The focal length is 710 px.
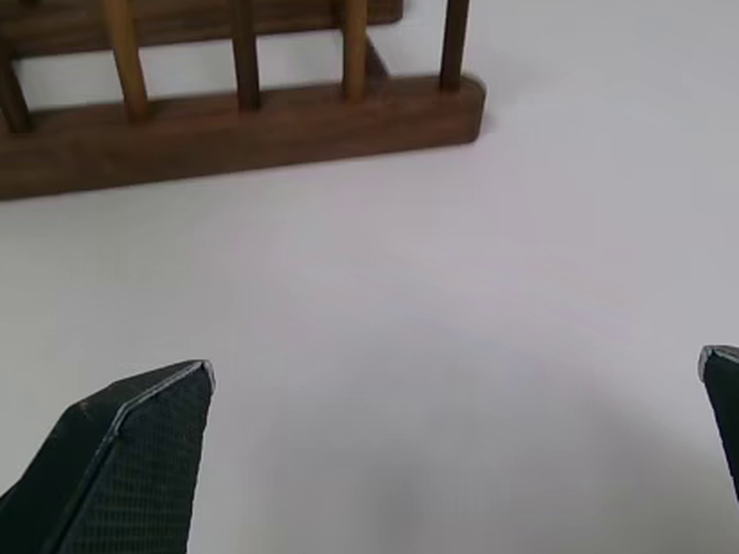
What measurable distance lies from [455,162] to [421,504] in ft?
0.489

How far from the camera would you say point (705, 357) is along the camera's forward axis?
9.9cm

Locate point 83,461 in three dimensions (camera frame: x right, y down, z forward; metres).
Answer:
(-0.027, 0.017, 0.067)

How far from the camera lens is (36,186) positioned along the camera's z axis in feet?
0.813

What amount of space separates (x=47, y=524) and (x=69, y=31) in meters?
0.307

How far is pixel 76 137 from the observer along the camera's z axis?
0.798 feet

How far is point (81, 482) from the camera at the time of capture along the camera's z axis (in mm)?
64

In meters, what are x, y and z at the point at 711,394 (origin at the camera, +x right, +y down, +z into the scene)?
(0.049, 0.017, 0.098)

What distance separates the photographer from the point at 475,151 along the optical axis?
274mm

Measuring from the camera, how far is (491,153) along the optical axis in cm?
27.4

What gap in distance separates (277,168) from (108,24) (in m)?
0.074

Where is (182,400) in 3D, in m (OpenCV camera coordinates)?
(-0.024, 0.016, 0.089)

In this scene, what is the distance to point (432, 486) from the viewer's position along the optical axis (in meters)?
0.159

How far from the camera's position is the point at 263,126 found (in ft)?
0.831

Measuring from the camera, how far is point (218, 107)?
0.255 m
